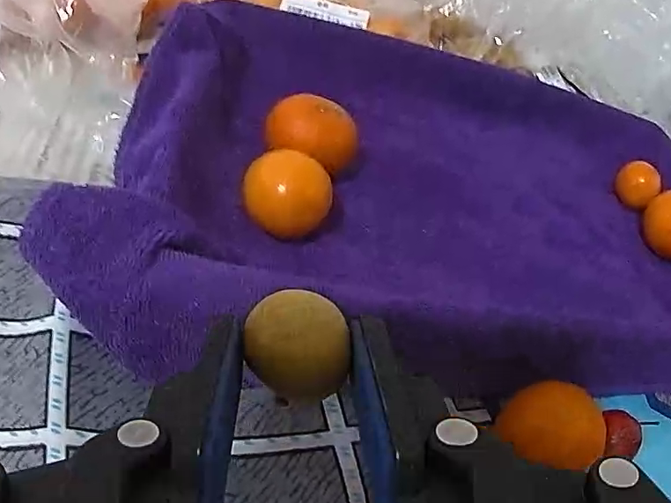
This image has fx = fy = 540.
<question>Quick one: is the small orange at <285, 187> under 2 cm wide? True or false?</question>
<answer>false</answer>
<question>Any idea how far the purple towel at <476, 222> is from the round yellow-brown fruit at <295, 329>? (Unit: cm) Just the number.</question>
<answer>16.4</answer>
<question>The purple towel and the round yellow-brown fruit at <295, 329>: which one is nearer to the camera?</question>
<answer>round yellow-brown fruit</answer>
